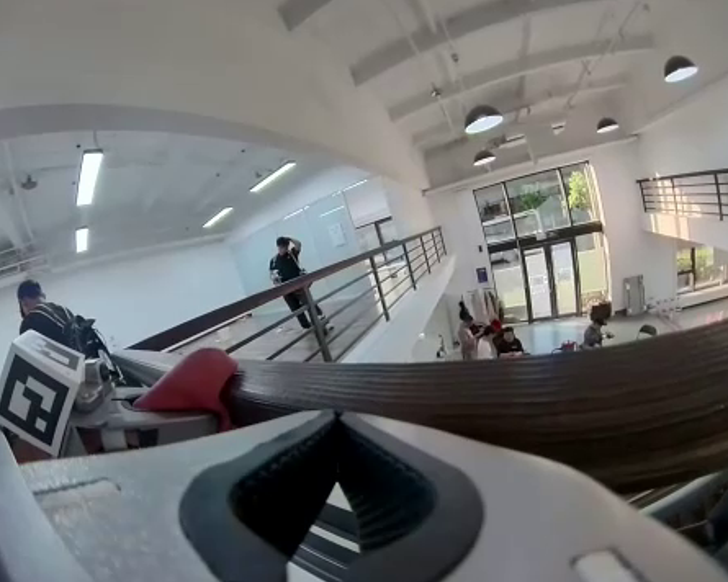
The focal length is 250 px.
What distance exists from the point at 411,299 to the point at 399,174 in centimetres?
226.1

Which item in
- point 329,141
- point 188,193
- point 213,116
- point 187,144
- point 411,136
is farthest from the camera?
point 411,136

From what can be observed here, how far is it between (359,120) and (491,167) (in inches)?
180.86

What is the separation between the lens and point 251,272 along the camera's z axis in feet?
19.958

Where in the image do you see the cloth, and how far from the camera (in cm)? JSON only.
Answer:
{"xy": [195, 380], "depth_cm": 19.8}

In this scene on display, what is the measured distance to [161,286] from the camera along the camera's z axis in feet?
15.891

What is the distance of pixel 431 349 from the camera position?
14.125 ft

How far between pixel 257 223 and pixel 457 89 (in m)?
5.265

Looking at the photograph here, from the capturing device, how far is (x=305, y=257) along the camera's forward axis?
17.843 ft

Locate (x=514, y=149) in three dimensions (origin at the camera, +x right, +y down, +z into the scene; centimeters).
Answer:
(397.6, -365.3, 549.3)

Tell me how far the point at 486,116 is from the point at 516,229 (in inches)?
191.08

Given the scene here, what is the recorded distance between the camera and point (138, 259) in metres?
4.426

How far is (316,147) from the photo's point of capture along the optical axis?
2094 mm

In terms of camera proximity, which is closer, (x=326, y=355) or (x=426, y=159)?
(x=326, y=355)

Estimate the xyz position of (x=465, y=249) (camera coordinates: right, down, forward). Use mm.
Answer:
(2934, -1198, 6903)

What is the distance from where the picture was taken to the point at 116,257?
3993mm

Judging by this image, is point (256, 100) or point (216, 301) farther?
point (216, 301)

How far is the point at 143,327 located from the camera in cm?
437.9

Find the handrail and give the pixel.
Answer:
(609, 373)
